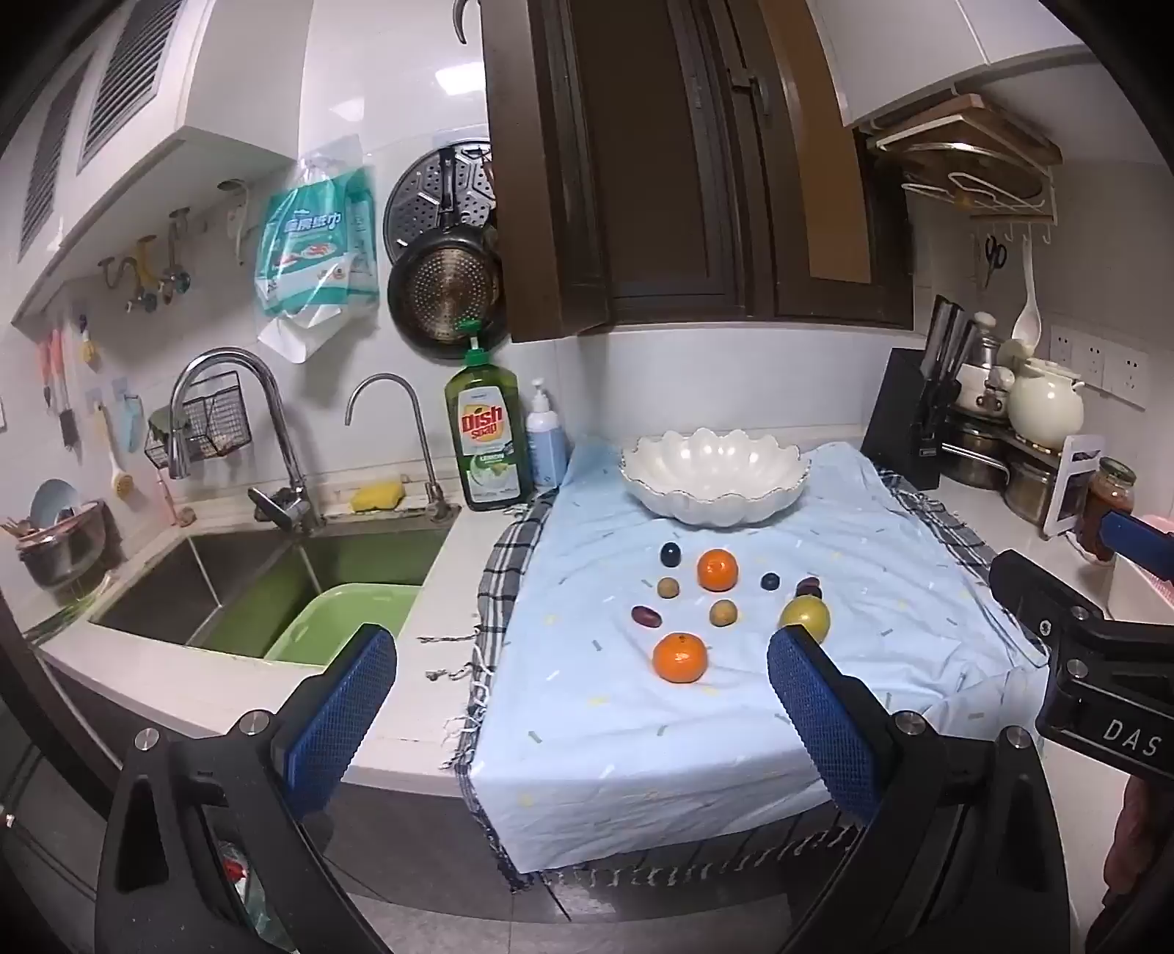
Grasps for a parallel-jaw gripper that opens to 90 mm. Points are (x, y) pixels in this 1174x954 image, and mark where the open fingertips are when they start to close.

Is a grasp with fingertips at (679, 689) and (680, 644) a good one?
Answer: Yes

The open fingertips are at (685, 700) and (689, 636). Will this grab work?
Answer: Yes

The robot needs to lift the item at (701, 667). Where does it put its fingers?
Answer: [[633, 661], [726, 673]]

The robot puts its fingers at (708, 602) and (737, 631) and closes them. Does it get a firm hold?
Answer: Yes

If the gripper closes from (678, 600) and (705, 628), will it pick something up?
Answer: No

